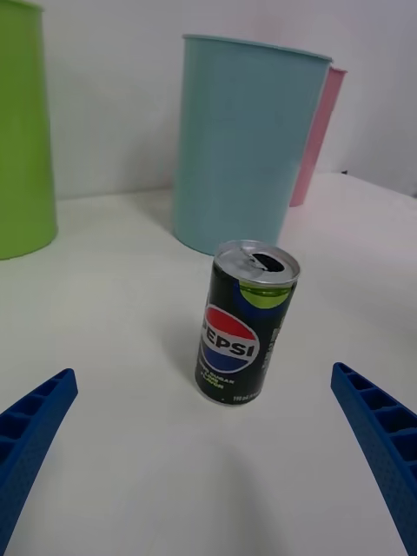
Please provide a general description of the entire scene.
An opened, dark Pepsi can stands upright between two blue gripper fingers that enter from the lower corners of the view. Behind it are three tall containers coloured green, teal and pink, set against a pale wall.
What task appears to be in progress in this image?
Approaching a beverage can to grasp it
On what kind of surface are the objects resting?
The objects are resting on a plain white surface.
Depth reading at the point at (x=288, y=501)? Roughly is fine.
19 centimetres
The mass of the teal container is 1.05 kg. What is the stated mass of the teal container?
1.05 kg
